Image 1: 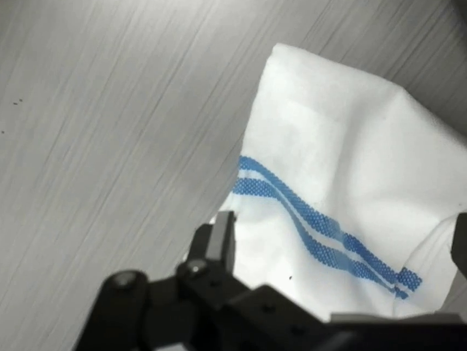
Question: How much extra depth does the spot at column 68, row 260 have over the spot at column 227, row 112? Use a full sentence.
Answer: The front-to-back separation from the spot at column 227, row 112 back to the spot at column 68, row 260 is 5.9 cm.

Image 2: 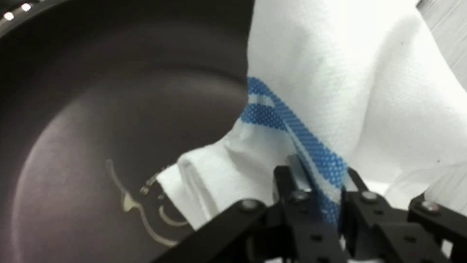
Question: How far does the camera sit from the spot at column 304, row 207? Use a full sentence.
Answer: The spot at column 304, row 207 appears at a camera distance of 11.9 cm.

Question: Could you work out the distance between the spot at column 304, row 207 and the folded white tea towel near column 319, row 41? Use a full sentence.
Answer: The distance from the spot at column 304, row 207 to the folded white tea towel near column 319, row 41 is 6.8 cm.

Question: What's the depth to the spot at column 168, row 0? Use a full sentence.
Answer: The spot at column 168, row 0 appears at a camera distance of 25.5 cm.

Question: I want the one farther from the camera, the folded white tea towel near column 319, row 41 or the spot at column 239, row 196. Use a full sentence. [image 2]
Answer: Between the folded white tea towel near column 319, row 41 and the spot at column 239, row 196, the more distant from the lens is the spot at column 239, row 196.

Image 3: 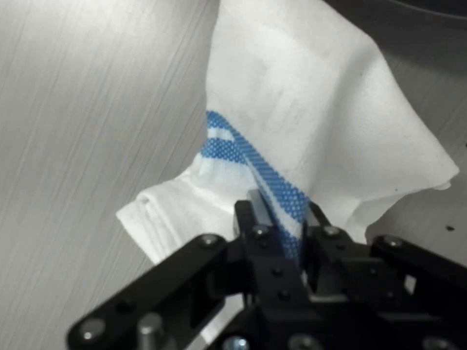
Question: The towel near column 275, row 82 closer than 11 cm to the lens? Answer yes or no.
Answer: no

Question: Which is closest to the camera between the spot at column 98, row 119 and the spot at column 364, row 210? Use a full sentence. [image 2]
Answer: Between the spot at column 364, row 210 and the spot at column 98, row 119, the nearer to the camera turns out to be the spot at column 364, row 210.

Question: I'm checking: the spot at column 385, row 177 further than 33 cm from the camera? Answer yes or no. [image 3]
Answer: no

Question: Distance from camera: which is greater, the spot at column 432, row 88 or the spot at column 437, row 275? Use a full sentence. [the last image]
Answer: Checking the spot at column 432, row 88 against the spot at column 437, row 275, the farther from the camera turns out to be the spot at column 432, row 88.

